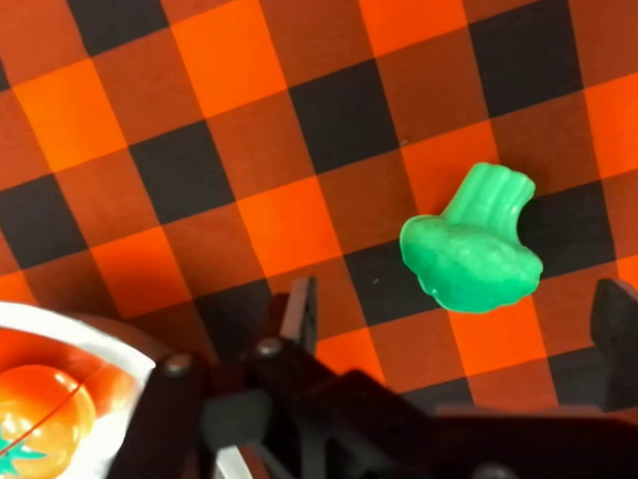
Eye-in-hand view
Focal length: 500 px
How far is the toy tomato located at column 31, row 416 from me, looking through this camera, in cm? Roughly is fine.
25 cm.

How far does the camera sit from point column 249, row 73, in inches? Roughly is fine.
9 in.

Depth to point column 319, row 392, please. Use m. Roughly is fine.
0.09 m.

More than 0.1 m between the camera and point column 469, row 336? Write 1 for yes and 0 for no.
1

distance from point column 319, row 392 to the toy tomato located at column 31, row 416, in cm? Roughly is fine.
22 cm.

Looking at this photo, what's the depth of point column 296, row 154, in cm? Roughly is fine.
24 cm.

